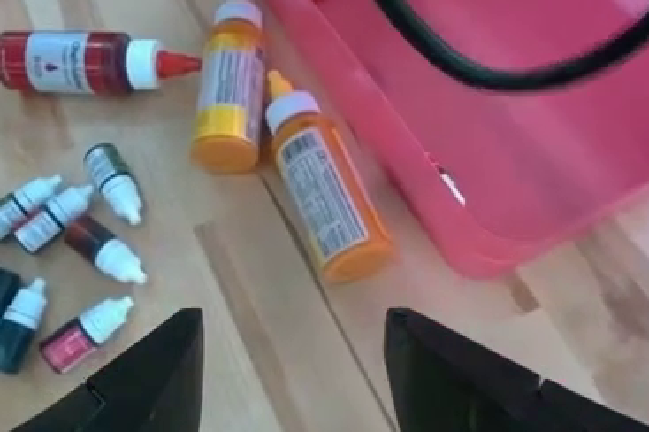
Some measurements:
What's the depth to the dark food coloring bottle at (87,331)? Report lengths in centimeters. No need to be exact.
Approximately 27 cm.
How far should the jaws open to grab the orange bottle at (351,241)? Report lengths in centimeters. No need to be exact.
Approximately 3 cm.
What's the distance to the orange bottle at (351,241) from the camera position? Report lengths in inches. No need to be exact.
Approximately 10 in.
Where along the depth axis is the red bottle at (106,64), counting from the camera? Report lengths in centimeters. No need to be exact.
Approximately 32 cm.
